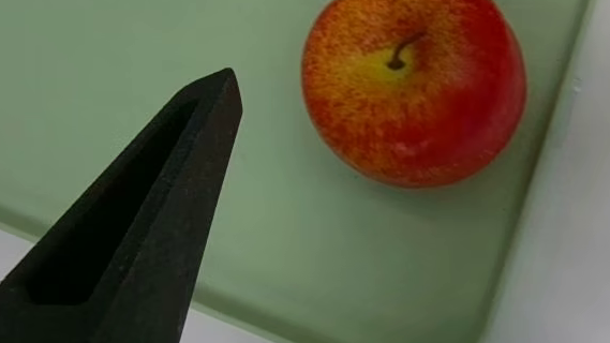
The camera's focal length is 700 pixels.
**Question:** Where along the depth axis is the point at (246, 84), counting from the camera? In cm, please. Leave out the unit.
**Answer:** 32.3

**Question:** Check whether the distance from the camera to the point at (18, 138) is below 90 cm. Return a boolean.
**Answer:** true

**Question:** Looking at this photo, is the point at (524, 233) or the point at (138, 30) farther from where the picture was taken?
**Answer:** point at (138, 30)

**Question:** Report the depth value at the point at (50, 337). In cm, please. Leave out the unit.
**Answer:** 7.6

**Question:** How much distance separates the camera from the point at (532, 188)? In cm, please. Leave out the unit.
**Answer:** 26.8

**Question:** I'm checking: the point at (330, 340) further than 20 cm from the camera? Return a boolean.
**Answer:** true

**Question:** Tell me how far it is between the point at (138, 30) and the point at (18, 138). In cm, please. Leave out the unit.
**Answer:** 7.7

